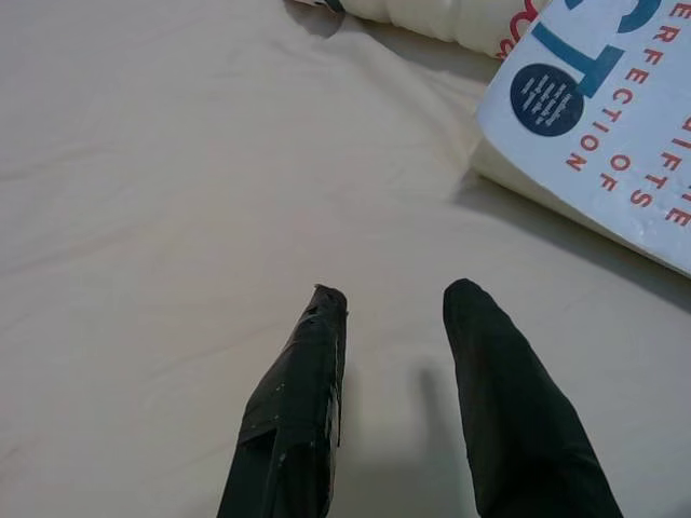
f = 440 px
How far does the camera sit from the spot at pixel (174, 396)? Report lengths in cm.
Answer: About 19.4 cm.
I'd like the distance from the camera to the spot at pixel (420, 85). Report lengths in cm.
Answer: 28.9 cm.
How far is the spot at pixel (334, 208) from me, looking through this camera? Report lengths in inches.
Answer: That's 9.5 in.
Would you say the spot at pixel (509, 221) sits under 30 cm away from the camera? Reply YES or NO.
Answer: YES
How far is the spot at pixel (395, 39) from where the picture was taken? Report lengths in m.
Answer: Maybe 0.324 m.
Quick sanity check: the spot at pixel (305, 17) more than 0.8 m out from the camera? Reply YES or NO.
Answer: NO
